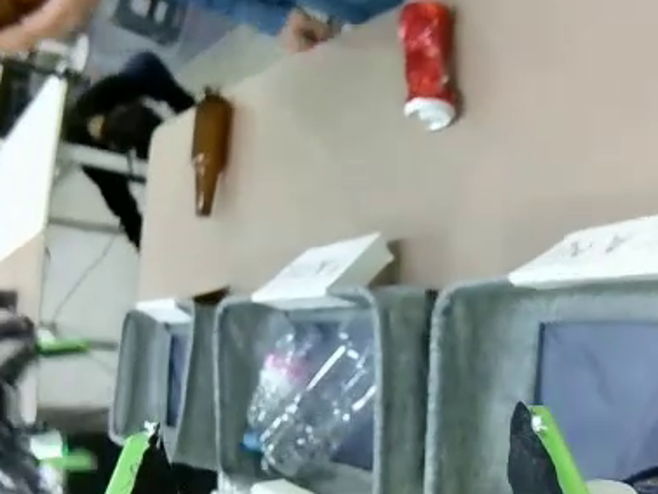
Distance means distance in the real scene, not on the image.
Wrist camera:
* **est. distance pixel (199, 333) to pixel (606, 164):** 53.5 centimetres
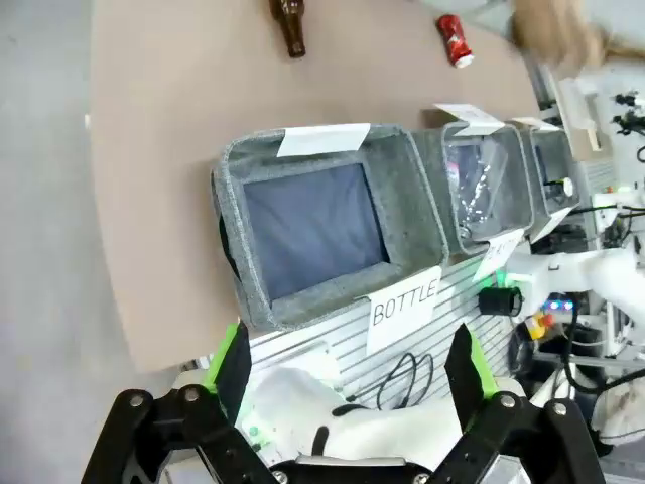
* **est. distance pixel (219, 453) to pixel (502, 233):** 69.4 centimetres
